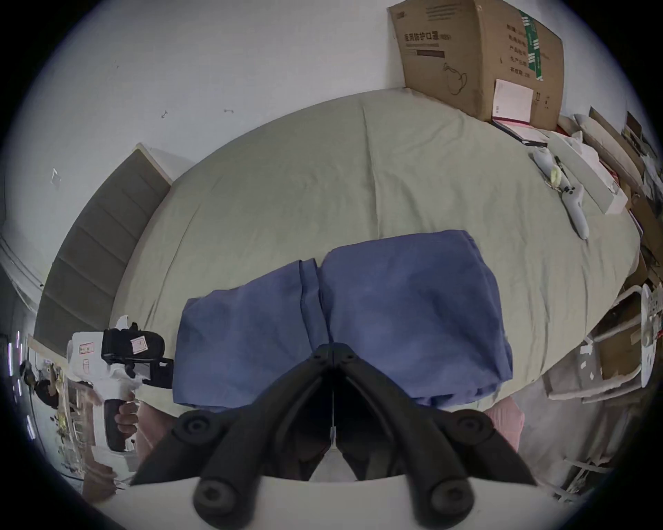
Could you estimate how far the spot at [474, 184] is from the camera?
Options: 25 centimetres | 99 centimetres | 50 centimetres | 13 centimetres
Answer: 25 centimetres
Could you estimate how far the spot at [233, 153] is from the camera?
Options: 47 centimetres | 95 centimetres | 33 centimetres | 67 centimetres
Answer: 67 centimetres
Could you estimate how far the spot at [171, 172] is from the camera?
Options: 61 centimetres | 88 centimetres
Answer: 88 centimetres
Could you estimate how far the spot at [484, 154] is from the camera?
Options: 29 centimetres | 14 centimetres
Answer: 29 centimetres
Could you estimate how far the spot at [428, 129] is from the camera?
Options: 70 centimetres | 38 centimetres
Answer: 38 centimetres
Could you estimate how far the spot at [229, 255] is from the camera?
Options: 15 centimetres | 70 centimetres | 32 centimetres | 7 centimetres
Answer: 32 centimetres
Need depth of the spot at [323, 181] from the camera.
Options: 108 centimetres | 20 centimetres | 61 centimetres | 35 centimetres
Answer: 35 centimetres
